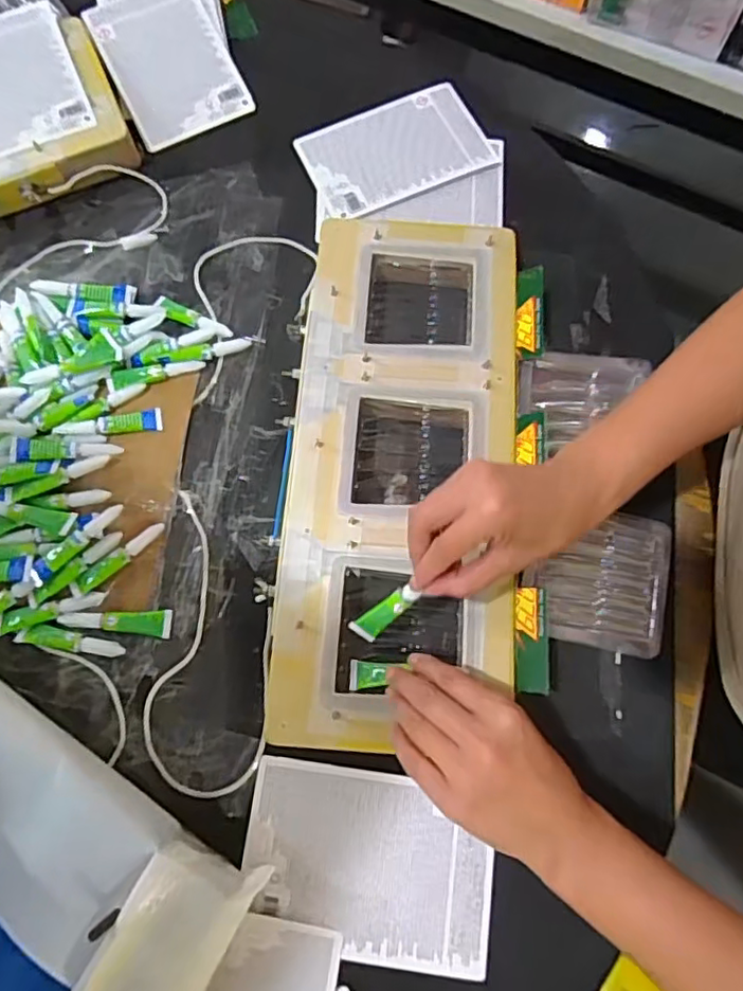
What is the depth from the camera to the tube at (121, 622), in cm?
48.2
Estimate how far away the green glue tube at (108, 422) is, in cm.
52.1
